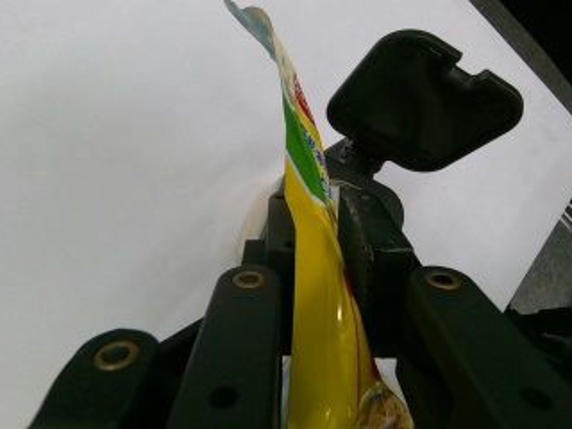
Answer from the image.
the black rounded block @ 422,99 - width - 7cm.
